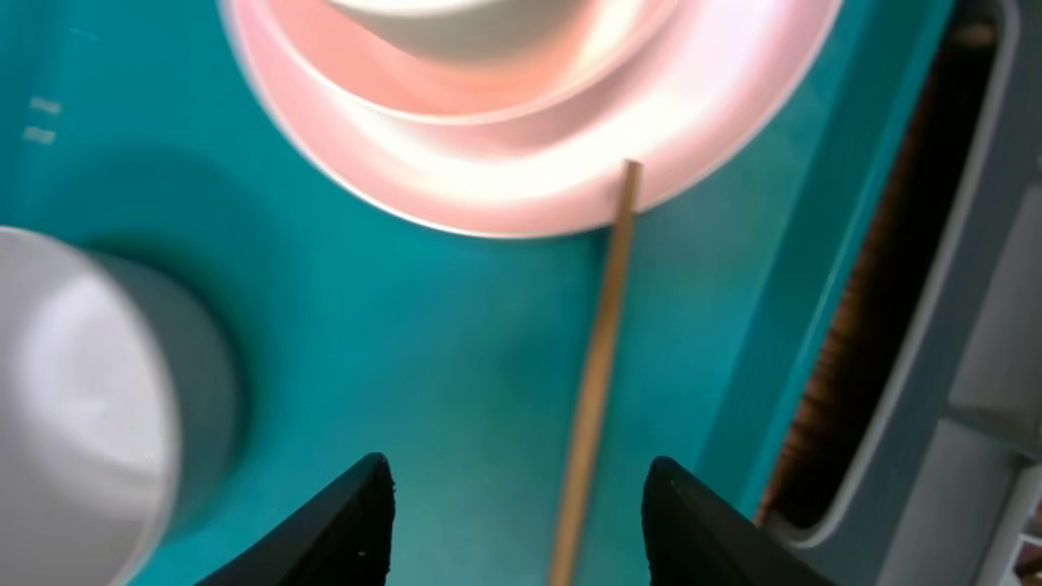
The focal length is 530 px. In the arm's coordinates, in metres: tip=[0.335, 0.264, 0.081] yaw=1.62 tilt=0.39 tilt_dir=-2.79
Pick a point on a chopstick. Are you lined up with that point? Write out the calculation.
Chopstick: pixel (591, 404)
Spot straight below the gripper: (547, 380)
Error right in the image ≈ 0.015 m
Error up in the image ≈ -0.007 m
Image right, in the arm's axes = (cos(yaw), sin(yaw)) = (cos(1.62), sin(1.62)) = (-0.049, 0.999)
Image up, in the arm's axes = (-sin(yaw), cos(yaw)) = (-0.999, -0.049)
Move = error right × image right + error up × image up = 0.015 × (-0.049, 0.999) + (-0.007) × (-0.999, -0.049) = (0.006, 0.015) m
New position = tip + move = (0.335, 0.264) + (0.006, 0.015) = (0.341, 0.279) m
Length of the move = √(0.006² + 0.015²) = 0.016 m
Lined up (within 0.02 m)? 0.016 < 0.02, so yes
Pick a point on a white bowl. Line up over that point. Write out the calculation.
White bowl: pixel (118, 380)
Spot straight below the gripper: (547, 380)
Error right in the image ≈ -0.163 m
Error up in the image ≈ -0.006 m
Image right, in the arm's axes = (cos(yaw), sin(yaw)) = (cos(1.62), sin(1.62)) = (-0.049, 0.999)
Image up, in the arm's axes = (-sin(yaw), cos(yaw)) = (-0.999, -0.049)
Move = error right × image right + error up × image up = -0.163 × (-0.049, 0.999) + (-0.006) × (-0.999, -0.049) = (0.014, -0.163) m
New position = tip + move = (0.335, 0.264) + (0.014, -0.163) = (0.349, 0.101) m
Length of the move = √(0.014² + (-0.163)²) = 0.164 m
Lined up before the move (within 0.02 m)? 0.164 ≥ 0.02, so no
